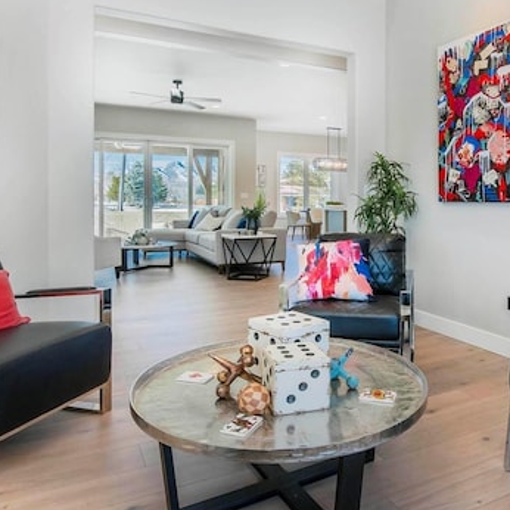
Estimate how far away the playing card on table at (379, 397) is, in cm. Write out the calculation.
Edges: (358, 395), (396, 397)
Real span ≈ 13.1 cm
Apparent span = √((396 - 358)² + (397 - 395)²) = 38 px
Focal length ≈ 490 px
Depth = focal length × real span / apparent span = 490 × 13.1 / 38 = 168.9 cm
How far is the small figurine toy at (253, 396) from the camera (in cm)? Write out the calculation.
Edges: (235, 398), (270, 398)
Real span ≈ 10.7 cm
Apparent span = 270 - 235 = 35 px
Depth = focal length × real span / apparent span = 490 × 10.7 / 35 = 149.8 cm
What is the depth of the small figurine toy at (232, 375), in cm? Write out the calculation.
Edges: (215, 392), (261, 379)
Real span ≈ 16.1 cm
Apparent span = √((261 - 215)² + (392 - 379)²) = 48 px
Depth = focal length × real span / apparent span = 490 × 16.1 / 48 = 164.4 cm
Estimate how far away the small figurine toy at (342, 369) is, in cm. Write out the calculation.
Edges: (348, 348), (354, 390)
Real span ≈ 15.1 cm
Apparent span = √((354 - 348)² + (390 - 348)²) = 42 px
Depth = focal length × real span / apparent span = 490 × 15.1 / 42 = 176.2 cm
